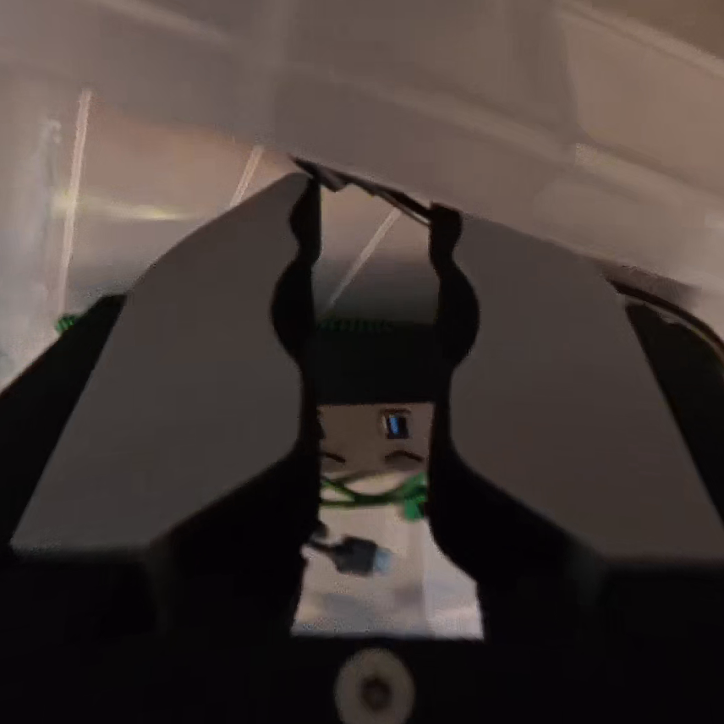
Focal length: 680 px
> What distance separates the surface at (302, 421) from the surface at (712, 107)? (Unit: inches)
2.4 inches
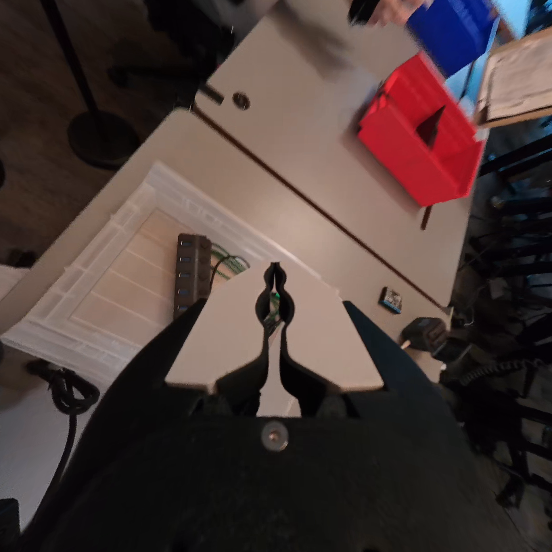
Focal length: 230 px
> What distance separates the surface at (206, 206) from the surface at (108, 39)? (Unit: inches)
53.9 inches
